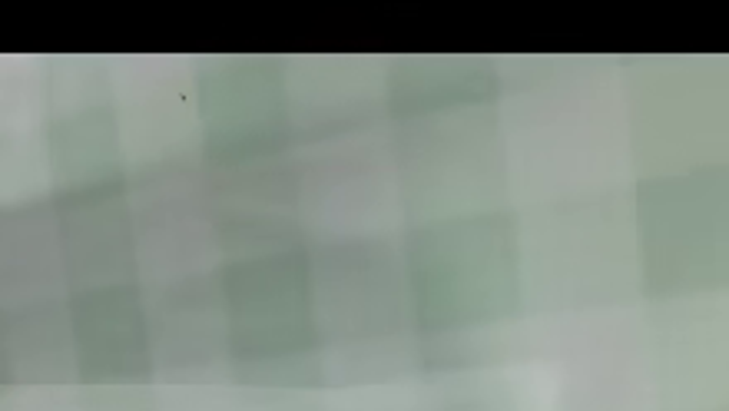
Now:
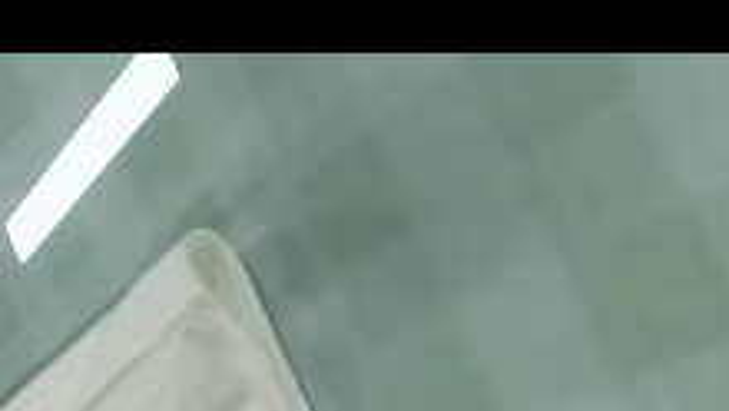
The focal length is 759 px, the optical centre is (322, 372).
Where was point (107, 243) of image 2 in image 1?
[296, 348]
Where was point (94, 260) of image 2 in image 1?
[266, 357]
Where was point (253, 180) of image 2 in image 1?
[554, 378]
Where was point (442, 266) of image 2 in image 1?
out of view
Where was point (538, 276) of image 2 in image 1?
out of view
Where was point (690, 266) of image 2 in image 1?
out of view
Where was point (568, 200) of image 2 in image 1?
out of view
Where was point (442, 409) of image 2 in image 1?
out of view
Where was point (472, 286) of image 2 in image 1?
out of view
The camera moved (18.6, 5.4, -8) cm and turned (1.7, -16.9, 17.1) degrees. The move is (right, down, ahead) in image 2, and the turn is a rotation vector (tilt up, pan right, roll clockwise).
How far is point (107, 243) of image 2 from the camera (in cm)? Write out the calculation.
Same point in image 1: (296, 348)
Lens distortion: small
With the camera's turn undone = (296, 348) rotated by (-1.7, 16.9, -17.1) degrees = (518, 345)
Parallax in x = 518 - 107 = 411 px
Pixels from centre = 518 - 322 = 196 px
Depth = (focal length × move right - pixels from centre × move ahead) / parallax = (759 × 18.6 - 196 × (-8)) / 411 = (14117.4 - (-1568)) / 411 = 15685.4 / 411 = 38.2 cm
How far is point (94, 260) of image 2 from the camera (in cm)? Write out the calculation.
Same point in image 1: (266, 357)
Lens distortion: small
With the camera's turn undone = (266, 357) rotated by (-1.7, 16.9, -17.1) degrees = (491, 363)
Parallax in x = 491 - 94 = 397 px
Pixels from centre = 491 - 322 = 169 px
Depth = (focal length × move right - pixels from centre × move ahead) / parallax = (759 × 18.6 - 169 × (-8)) / 397 = (14117.4 - (-1352)) / 397 = 15469.4 / 397 = 39.0 cm
